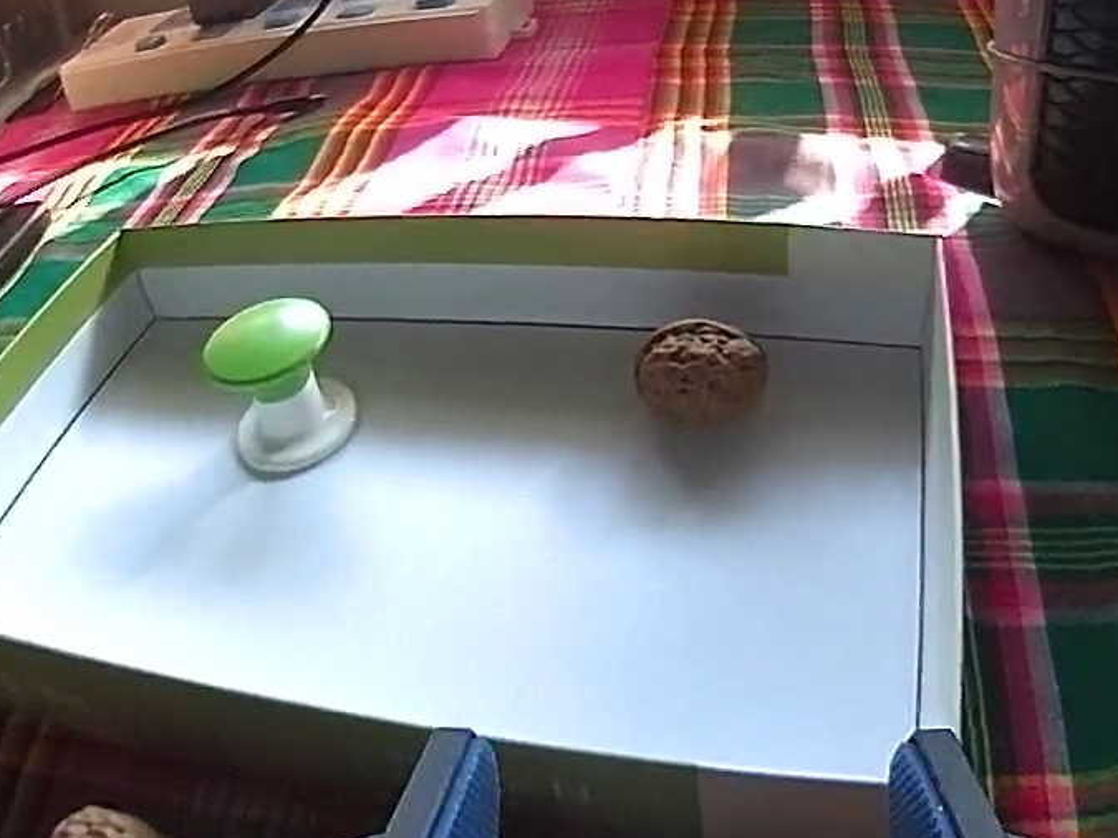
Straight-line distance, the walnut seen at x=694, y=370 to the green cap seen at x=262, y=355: 4.0 inches.
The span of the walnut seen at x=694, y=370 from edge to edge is 1.2 inches.
